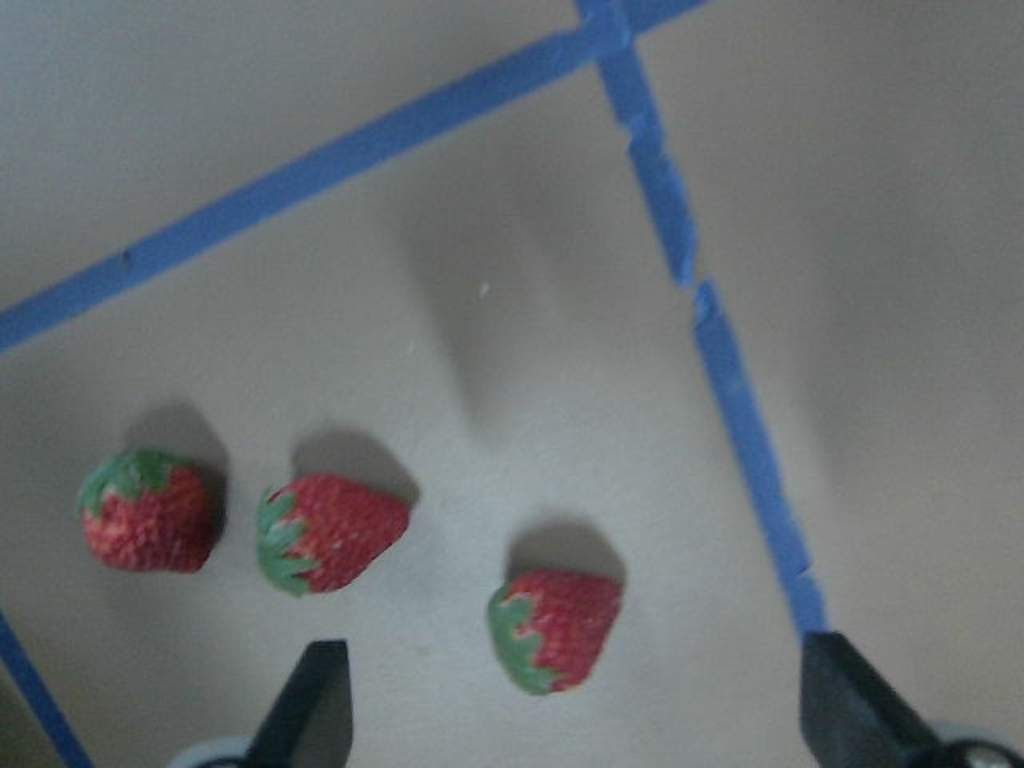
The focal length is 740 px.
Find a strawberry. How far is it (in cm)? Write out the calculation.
Pixel: (325, 527)
Edge pixels: (259, 513), (373, 558)
Size in the image = sqrt((373 - 259)^2 + (558 - 513)^2) = 123 px
Physical size ≈ 3.2 cm
Distance from the camera = focal length * physical size / size in the image = 740 * 3.2 / 123 = 19.3 cm
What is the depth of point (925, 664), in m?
0.209
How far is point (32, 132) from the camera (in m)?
0.196
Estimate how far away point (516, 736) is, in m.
0.229
